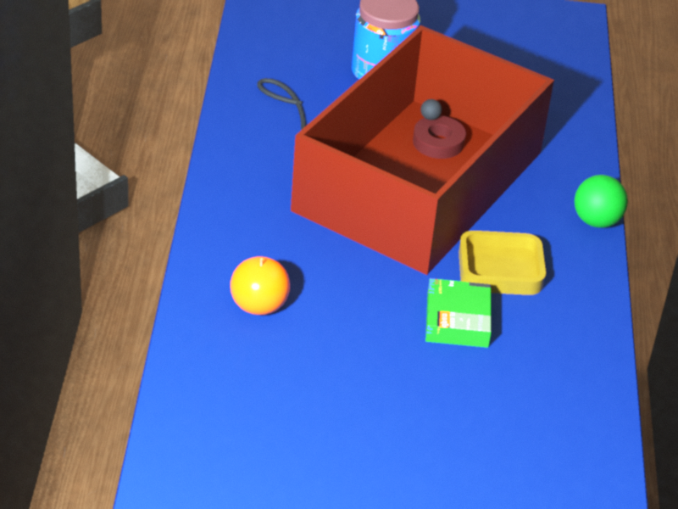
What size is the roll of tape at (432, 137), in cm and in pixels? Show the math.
Real size: about 6.8 cm
Edge pixels: (413, 137), (464, 137)
Size in the image = 464 - 413 = 51 px
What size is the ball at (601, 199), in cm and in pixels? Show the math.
Real size: about 6.5 cm
Edge pixels: (582, 219), (619, 182)
Size in the image = sqrt((619 - 582)^2 + (219 - 182)^2) = 52 px
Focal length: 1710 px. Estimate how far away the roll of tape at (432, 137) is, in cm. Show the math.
Distance from the camera = focal length * real size / size in the image = 1710 * 6.8 / 51 = 228.0 cm
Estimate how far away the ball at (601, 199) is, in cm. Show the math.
Distance from the camera = focal length * real size / size in the image = 1710 * 6.5 / 52 = 213.8 cm
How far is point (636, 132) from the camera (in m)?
3.597
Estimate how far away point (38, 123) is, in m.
2.494
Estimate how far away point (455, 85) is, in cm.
228.3
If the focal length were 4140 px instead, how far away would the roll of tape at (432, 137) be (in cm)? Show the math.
Distance from the camera = focal length * real size / size in the image = 4140 * 6.8 / 51 = 552.0 cm
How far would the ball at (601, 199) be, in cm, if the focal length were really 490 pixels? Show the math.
Distance from the camera = focal length * real size / size in the image = 490 * 6.5 / 52 = 61.2 cm
